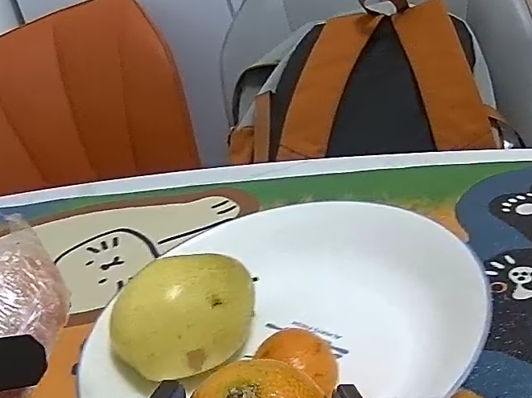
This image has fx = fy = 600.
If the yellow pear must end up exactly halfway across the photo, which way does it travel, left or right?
right
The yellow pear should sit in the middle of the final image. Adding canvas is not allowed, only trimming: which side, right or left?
right
